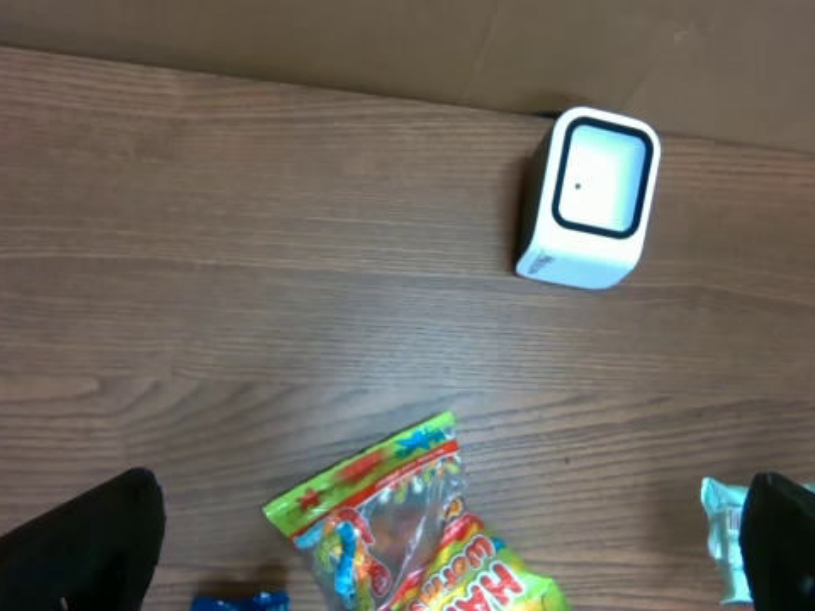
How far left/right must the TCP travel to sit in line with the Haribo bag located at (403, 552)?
From here, 2.7 centimeters to the left.
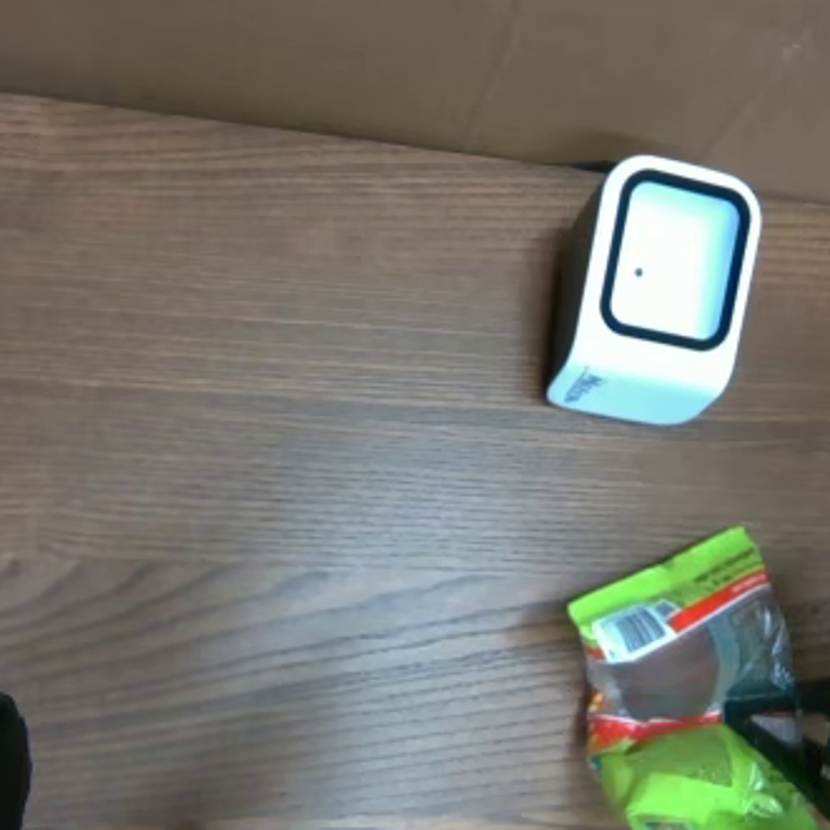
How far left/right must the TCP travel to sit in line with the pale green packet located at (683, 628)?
From here, 12.4 centimeters to the right.
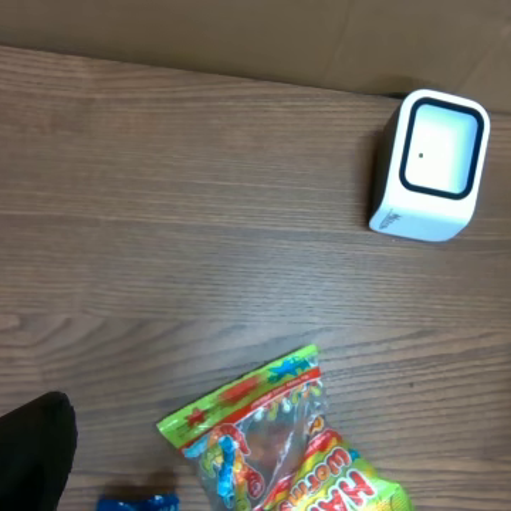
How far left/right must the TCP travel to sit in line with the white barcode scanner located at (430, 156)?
From here, 10.8 centimeters to the right.
